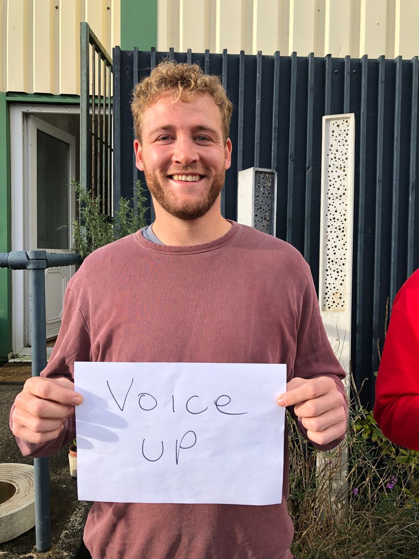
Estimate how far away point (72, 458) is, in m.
2.834
